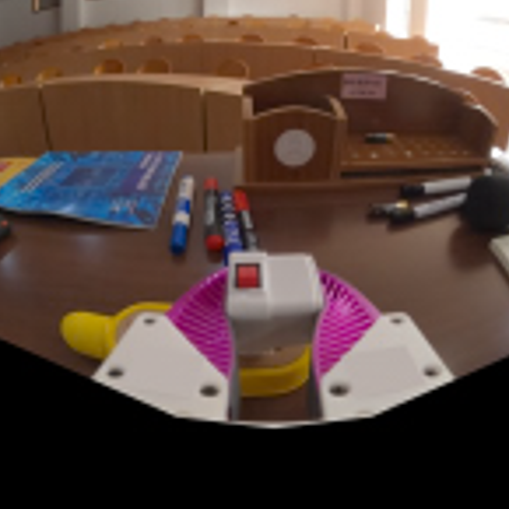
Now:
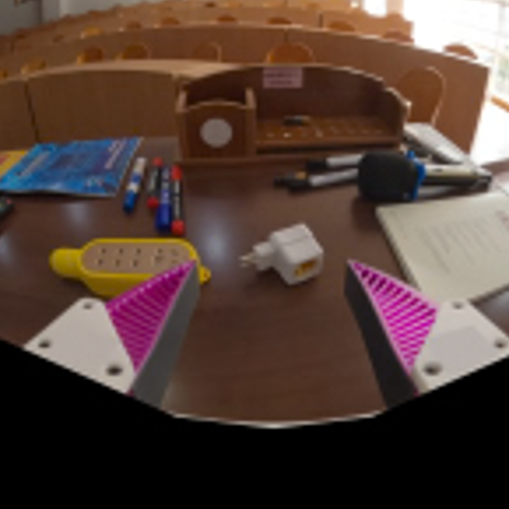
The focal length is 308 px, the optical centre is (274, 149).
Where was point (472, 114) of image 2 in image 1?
[501, 139]
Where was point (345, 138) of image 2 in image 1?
[435, 160]
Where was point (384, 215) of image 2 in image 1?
[501, 247]
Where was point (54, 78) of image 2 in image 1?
[70, 87]
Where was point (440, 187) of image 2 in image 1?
out of view
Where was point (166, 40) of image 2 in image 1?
[189, 56]
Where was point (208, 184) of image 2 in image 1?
[286, 215]
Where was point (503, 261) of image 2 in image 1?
out of view
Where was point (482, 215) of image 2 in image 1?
out of view
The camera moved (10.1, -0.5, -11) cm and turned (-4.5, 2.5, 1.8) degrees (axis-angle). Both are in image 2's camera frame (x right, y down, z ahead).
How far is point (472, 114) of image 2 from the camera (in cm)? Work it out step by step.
Match in image 1: (501, 139)
Lens distortion: too large to triangulate
Estimated depth ~ 207.3 cm
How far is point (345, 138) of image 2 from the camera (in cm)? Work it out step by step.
Match in image 1: (435, 160)
Lens distortion: too large to triangulate
Estimated depth ~ 53.8 cm
